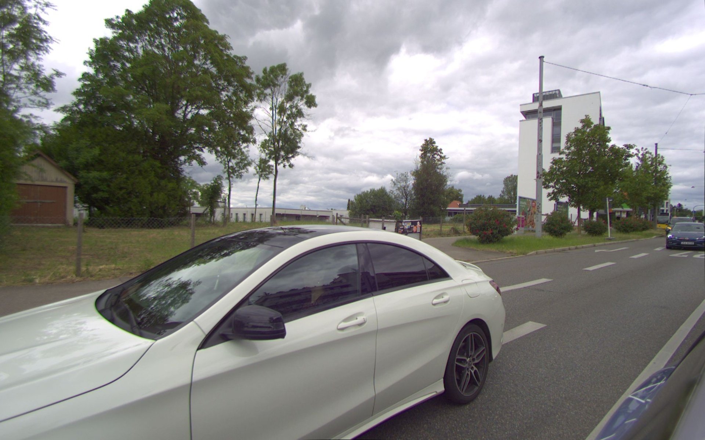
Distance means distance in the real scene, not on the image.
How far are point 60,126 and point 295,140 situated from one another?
653 inches

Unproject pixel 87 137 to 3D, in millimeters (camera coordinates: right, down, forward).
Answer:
(-14790, -4301, 20721)

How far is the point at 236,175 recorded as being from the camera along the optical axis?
130ft

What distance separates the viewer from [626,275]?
31.9ft

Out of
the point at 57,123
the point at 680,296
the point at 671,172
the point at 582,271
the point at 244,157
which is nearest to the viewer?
the point at 680,296

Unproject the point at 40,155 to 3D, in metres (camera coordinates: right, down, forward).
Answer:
(-15.84, -2.98, 18.82)

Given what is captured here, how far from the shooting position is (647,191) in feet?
123

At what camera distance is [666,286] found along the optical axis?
8.14 metres

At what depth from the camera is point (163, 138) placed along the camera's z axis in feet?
83.1

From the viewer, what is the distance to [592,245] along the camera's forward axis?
20176 millimetres

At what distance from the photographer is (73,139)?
64.3ft

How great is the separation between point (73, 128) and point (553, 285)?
2466 cm

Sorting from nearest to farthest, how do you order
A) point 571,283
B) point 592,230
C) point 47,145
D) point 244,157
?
point 571,283 < point 47,145 < point 592,230 < point 244,157

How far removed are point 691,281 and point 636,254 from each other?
7.79 meters

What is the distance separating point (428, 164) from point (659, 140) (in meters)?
29.6

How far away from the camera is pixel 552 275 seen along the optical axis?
376 inches

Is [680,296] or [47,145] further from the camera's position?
[47,145]

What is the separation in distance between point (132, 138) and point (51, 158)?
4.15 meters

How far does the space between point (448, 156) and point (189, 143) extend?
50.8 m

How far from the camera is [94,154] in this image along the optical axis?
19.9 meters

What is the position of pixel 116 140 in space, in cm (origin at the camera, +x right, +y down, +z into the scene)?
(-1363, -428, 2152)

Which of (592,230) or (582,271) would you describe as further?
(592,230)

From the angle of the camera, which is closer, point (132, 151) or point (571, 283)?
point (571, 283)
